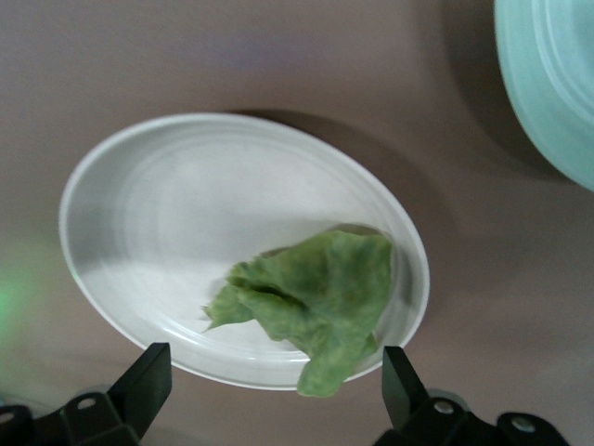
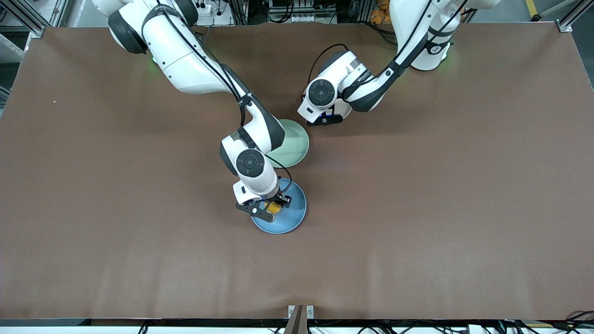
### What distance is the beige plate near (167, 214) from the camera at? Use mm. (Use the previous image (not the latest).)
Depth: 198 mm.

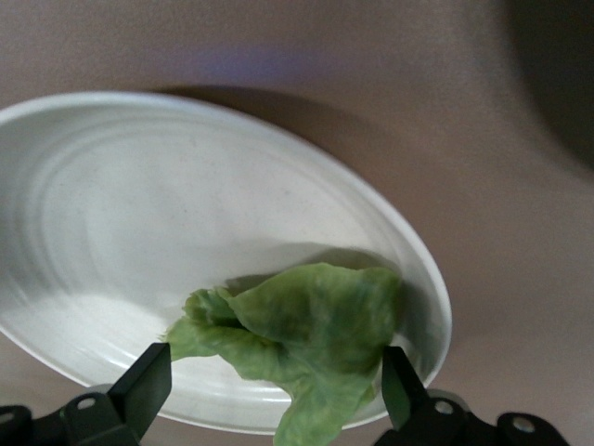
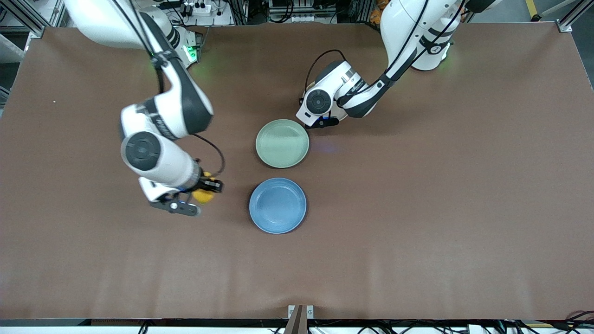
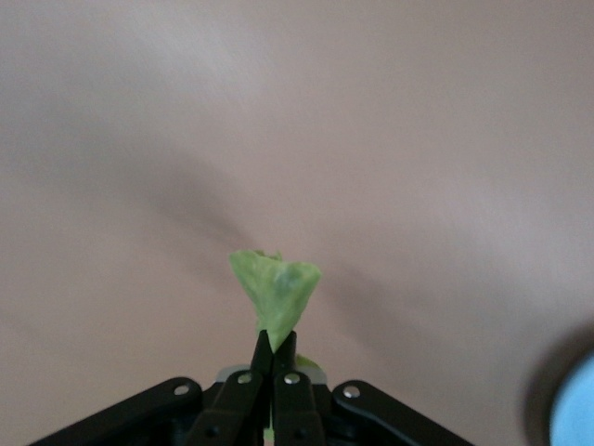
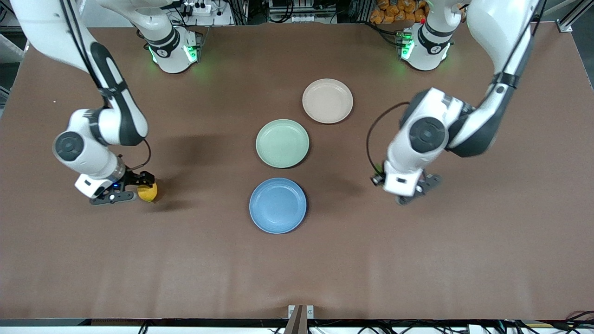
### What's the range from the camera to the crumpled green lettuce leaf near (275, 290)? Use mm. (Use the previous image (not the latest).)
It's about 147 mm away.

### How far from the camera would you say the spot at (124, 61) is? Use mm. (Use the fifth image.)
The spot at (124, 61) sits about 307 mm away.

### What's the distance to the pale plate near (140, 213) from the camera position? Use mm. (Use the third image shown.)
About 138 mm.

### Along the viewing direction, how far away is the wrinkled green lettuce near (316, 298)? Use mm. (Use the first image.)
192 mm or so.

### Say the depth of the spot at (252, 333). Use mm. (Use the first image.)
Roughly 251 mm from the viewpoint.

